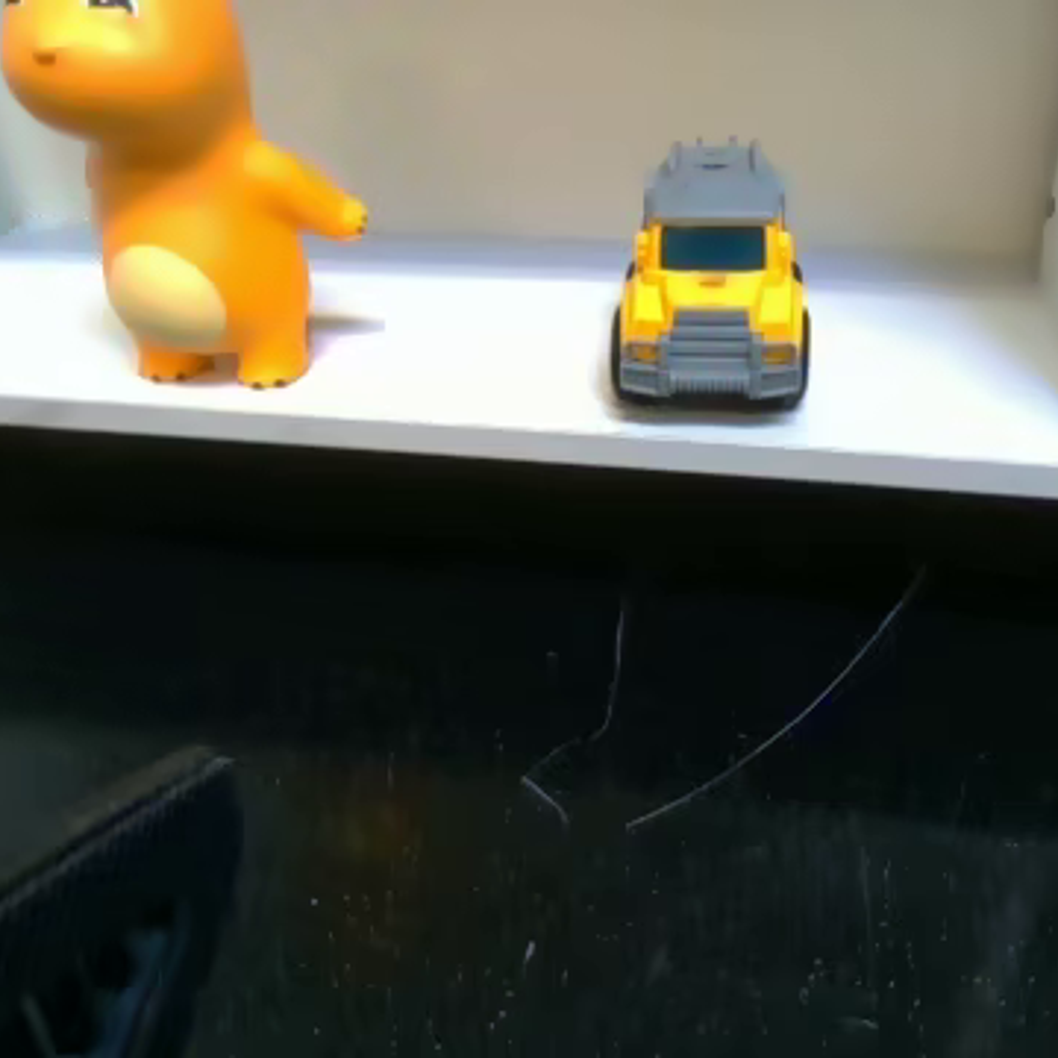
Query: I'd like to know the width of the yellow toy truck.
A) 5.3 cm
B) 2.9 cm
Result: A
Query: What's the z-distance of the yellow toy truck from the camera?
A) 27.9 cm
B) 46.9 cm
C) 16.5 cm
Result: A
